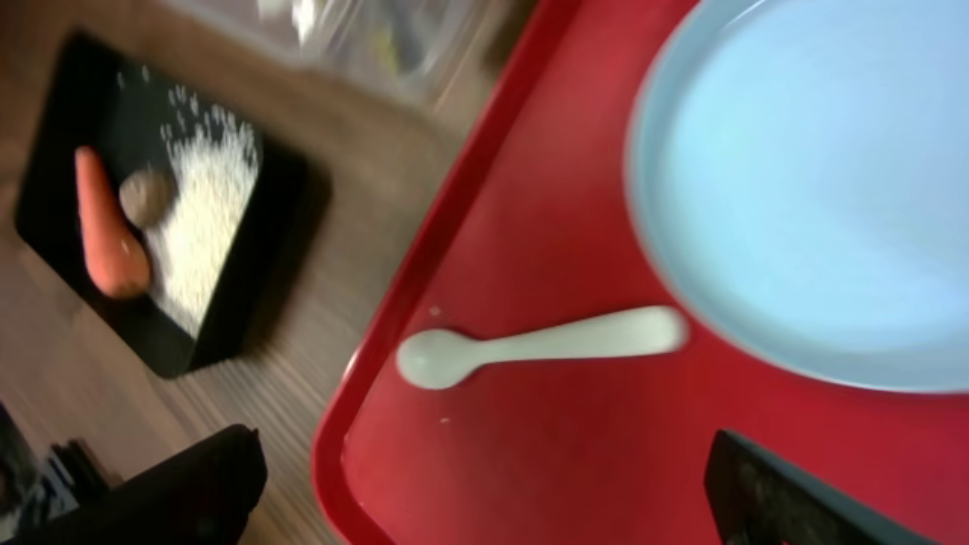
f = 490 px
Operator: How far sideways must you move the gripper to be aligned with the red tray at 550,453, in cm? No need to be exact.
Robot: right 4 cm
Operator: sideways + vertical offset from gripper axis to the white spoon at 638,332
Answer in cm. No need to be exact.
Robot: right 7 cm and down 5 cm
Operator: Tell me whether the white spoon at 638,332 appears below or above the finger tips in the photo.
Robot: above
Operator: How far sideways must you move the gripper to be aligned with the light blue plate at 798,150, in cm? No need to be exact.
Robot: right 14 cm
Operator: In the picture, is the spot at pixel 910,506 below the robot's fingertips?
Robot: yes
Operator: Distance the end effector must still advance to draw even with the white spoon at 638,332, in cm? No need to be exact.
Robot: around 13 cm
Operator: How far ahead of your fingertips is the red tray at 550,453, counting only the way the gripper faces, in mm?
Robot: around 121 mm
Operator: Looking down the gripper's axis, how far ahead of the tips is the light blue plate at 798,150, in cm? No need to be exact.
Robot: around 14 cm
